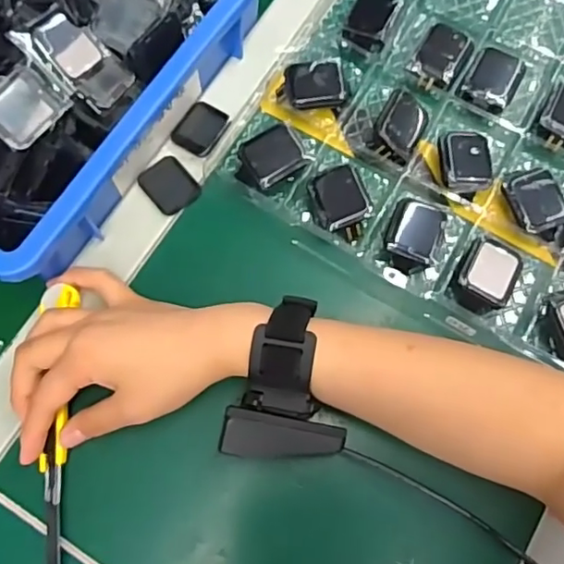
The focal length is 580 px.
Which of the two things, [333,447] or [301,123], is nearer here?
[333,447]

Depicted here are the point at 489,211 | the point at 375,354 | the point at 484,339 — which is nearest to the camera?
the point at 375,354

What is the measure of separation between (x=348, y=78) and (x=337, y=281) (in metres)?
0.158

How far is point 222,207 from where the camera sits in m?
0.410

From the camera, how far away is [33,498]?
34.9cm

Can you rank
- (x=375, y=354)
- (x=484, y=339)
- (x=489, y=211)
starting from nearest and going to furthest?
(x=375, y=354), (x=484, y=339), (x=489, y=211)

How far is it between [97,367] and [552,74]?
381 millimetres

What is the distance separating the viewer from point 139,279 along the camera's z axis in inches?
15.59

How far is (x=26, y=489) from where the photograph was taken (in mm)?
352

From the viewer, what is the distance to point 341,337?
1.035ft

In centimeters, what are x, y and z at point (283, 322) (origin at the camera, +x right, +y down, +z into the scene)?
(0.1, 2.2, 31.9)

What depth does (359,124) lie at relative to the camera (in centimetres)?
43.0

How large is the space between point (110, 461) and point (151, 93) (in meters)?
0.227

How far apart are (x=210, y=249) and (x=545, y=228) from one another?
0.752 ft

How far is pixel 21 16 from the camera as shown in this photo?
341 millimetres

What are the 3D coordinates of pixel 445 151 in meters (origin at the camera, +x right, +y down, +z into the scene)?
(0.114, -0.091, 0.404)

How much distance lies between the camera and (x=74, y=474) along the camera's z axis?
35.0 centimetres

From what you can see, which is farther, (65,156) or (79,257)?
(79,257)

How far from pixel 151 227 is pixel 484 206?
0.756ft

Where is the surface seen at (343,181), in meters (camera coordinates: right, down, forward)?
(0.042, -0.068, 0.392)

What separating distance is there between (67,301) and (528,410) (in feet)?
0.923

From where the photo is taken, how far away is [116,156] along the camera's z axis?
34.6cm

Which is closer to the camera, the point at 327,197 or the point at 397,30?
the point at 327,197
